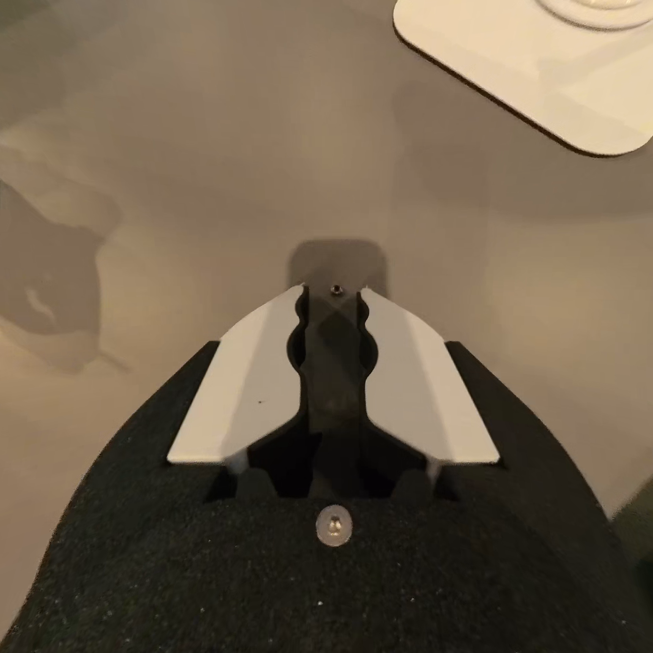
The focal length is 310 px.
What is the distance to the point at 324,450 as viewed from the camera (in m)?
0.13

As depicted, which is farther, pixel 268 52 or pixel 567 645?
pixel 268 52

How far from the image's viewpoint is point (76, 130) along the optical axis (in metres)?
0.18

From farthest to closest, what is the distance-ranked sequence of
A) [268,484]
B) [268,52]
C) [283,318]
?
1. [268,52]
2. [283,318]
3. [268,484]

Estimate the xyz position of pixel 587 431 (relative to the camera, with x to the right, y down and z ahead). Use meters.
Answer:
(0.111, 0.044, 0.128)

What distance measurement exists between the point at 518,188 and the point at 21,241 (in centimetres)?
26.2

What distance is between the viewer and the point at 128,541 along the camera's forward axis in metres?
0.05

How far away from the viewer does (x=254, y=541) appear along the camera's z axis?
0.05 metres

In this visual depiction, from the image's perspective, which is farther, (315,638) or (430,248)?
(430,248)

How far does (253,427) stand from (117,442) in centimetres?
2.8

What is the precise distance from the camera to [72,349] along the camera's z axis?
0.487ft

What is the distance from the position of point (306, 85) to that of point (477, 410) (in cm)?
20.1

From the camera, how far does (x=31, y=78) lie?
7.43 inches

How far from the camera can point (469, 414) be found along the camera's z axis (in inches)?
2.80

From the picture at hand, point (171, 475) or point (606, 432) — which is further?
point (606, 432)

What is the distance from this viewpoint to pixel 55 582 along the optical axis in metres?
0.05

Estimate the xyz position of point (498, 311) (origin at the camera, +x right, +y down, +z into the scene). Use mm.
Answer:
(81, -7, 142)

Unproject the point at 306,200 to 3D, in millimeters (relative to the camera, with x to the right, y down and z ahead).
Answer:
(-11, -68, 160)

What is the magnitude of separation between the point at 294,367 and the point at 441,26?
0.23 meters

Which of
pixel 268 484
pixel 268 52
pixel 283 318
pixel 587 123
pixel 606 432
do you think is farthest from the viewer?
pixel 268 52

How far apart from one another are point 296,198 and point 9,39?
0.744ft

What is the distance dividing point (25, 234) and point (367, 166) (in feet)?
0.61

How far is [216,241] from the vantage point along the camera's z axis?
158 millimetres
